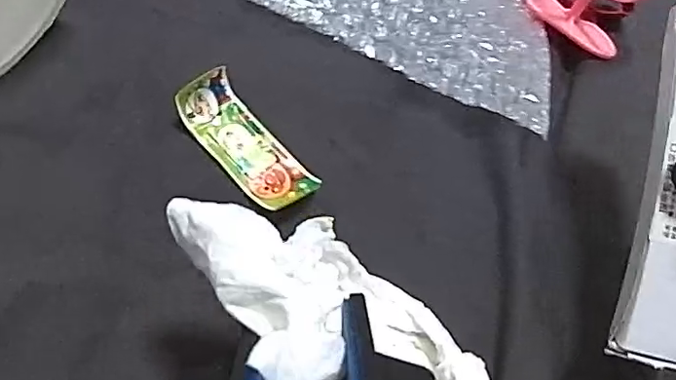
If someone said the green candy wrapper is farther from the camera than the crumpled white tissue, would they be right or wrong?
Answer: right
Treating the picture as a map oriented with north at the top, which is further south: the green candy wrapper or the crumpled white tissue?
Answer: the crumpled white tissue
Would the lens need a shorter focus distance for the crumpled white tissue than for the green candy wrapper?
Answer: yes
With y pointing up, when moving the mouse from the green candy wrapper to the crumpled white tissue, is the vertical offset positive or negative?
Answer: negative
